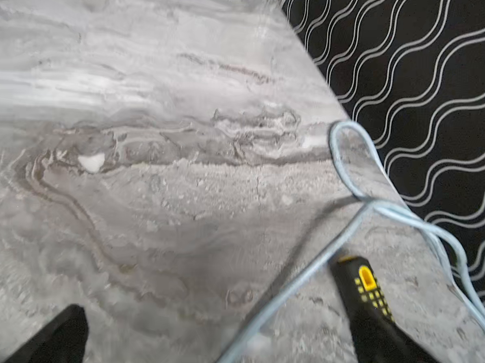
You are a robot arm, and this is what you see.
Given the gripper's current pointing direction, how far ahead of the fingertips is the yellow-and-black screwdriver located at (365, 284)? 0.09 m
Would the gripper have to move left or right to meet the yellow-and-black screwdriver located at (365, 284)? Right
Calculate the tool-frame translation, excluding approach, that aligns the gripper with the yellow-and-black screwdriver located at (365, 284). Right: 0.11 m and down: 0.08 m
